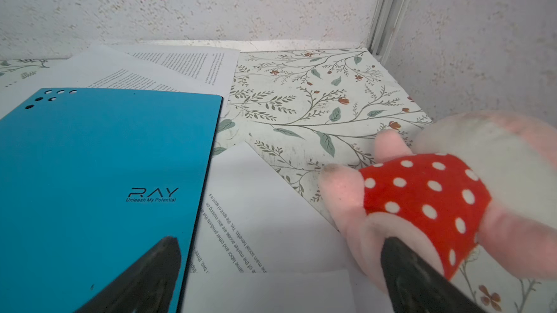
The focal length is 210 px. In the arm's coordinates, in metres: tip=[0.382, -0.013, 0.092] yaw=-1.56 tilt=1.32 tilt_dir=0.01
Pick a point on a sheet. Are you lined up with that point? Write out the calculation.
Sheet: at (272, 297)
Where the gripper would land, going straight down: (280, 298)
Gap right in the image ≈ -0.006 m
Gap up in the image ≈ 0.000 m
Image right, in the arm's axes = (cos(yaw), sin(yaw)) = (cos(-1.56), sin(-1.56)) = (0.011, -1.000)
Image up, in the arm's axes = (-sin(yaw), cos(yaw)) = (1.000, 0.011)
Move = gap right · image right + gap up · image up = -0.006 · (0.011, -1.000) + 0.000 · (1.000, 0.011) = (0.000, 0.006) m
Target = tip + move = (0.382, -0.013) + (0.000, 0.006) = (0.382, -0.007) m
Length of the move = √(0.000² + 0.006²) = 0.006 m
Lined up (within 0.02 m)? 0.006 < 0.02, so yes
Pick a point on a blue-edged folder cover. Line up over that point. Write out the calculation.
Blue-edged folder cover: at (95, 160)
Where the gripper would land, going straight down: (280, 298)
Gap right in the image ≈ -0.187 m
Gap up in the image ≈ 0.106 m
Image right, in the arm's axes = (cos(yaw), sin(yaw)) = (cos(-1.56), sin(-1.56)) = (0.011, -1.000)
Image up, in the arm's axes = (-sin(yaw), cos(yaw)) = (1.000, 0.011)
Move = gap right · image right + gap up · image up = -0.187 · (0.011, -1.000) + 0.106 · (1.000, 0.011) = (0.104, 0.188) m
Target = tip + move = (0.382, -0.013) + (0.104, 0.188) = (0.486, 0.175) m
Length of the move = √(0.104² + 0.188²) = 0.215 m
Lined up to begin with (within 0.02 m)? 0.215 ≥ 0.02, so no
